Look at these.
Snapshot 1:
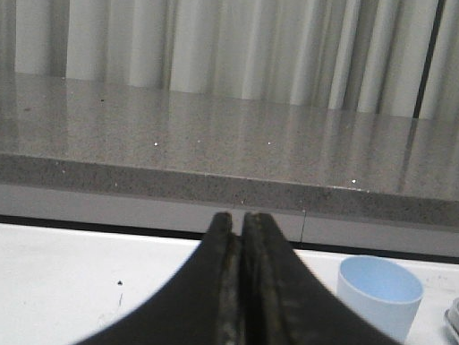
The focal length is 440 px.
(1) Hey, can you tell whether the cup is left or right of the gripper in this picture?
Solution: right
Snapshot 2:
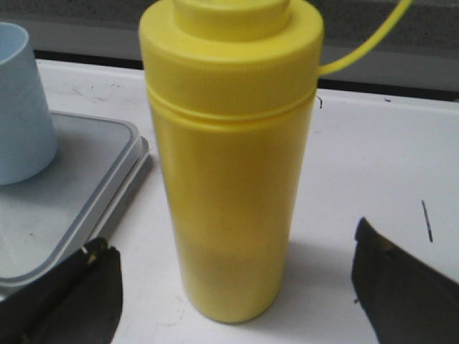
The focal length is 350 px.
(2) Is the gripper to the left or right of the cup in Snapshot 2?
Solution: right
